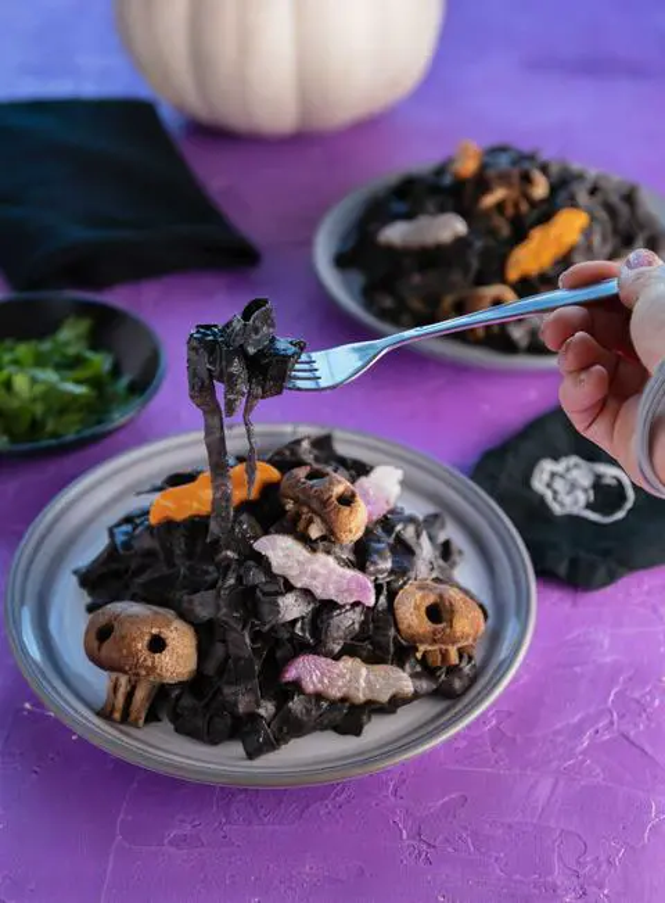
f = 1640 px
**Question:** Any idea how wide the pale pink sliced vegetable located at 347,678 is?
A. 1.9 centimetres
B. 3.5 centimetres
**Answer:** A

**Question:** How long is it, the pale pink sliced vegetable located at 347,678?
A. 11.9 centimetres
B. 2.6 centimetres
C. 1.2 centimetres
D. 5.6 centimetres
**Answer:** D

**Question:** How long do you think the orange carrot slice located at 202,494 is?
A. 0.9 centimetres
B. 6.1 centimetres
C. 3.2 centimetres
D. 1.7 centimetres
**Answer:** B

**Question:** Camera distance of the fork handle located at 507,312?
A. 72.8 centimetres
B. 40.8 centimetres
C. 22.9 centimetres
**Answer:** A

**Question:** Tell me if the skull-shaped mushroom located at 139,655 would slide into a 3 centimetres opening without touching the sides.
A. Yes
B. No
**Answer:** B

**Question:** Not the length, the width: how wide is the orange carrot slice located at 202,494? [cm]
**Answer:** 1.9 centimetres

